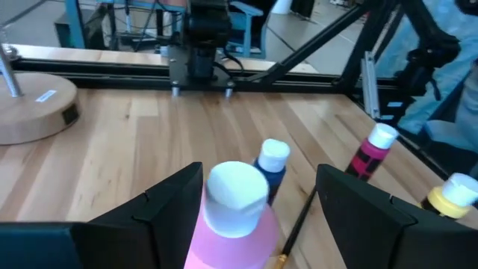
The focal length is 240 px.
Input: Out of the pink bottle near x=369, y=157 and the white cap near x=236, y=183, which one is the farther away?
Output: the pink bottle
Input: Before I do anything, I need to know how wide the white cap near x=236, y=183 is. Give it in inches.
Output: about 1.0 inches
